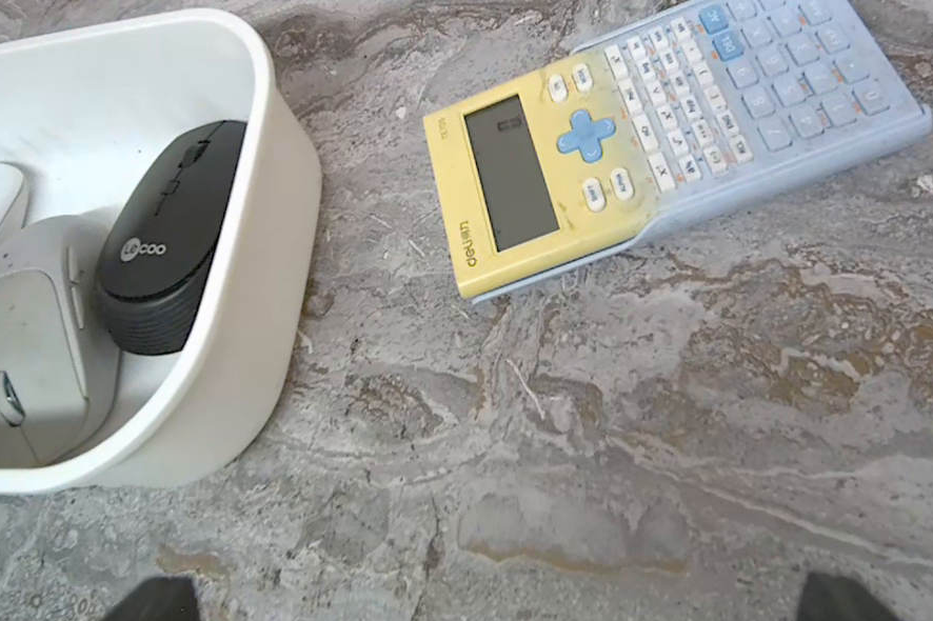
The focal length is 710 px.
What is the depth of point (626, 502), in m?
0.217
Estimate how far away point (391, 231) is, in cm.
28.6
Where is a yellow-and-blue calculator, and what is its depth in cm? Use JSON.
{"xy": [743, 94], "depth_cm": 24.9}
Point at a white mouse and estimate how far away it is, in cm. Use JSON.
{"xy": [34, 361], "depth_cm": 25.8}
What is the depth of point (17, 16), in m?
0.437
